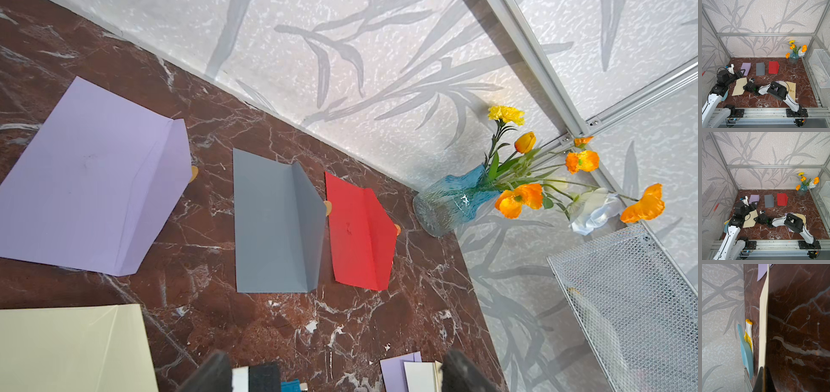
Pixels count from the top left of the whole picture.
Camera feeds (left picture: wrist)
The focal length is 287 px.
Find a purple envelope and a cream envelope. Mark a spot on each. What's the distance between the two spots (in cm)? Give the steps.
Purple envelope: at (75, 197), depth ~ 29.5 cm
Cream envelope: at (32, 374), depth ~ 22.3 cm
Gap across the image ~ 13.5 cm
Depth gap = 29.5 - 22.3 = 7.2 cm
Distance = sqrt(gap across the image**2 + depth gap**2) = sqrt(13.5**2 + 7.2**2) = 15.3 cm
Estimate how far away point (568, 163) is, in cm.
47.5
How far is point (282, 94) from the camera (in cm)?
58.2
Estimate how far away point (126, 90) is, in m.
0.39
